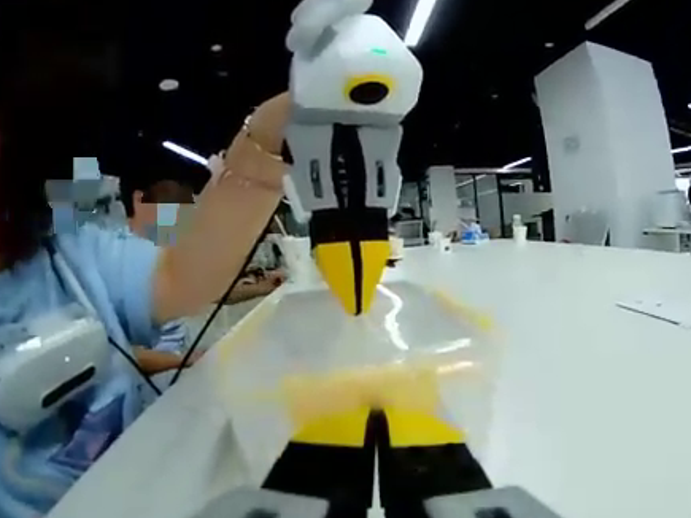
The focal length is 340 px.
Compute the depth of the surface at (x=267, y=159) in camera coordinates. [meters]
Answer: Roughly 0.266 m
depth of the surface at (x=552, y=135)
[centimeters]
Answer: Roughly 304.8 cm
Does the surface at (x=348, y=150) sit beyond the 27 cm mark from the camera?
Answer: No
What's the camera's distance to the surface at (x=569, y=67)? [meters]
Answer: Roughly 2.447 m
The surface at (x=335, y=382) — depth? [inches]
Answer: Roughly 4.7 in
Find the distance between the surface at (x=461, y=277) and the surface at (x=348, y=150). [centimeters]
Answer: Roughly 62.5 cm
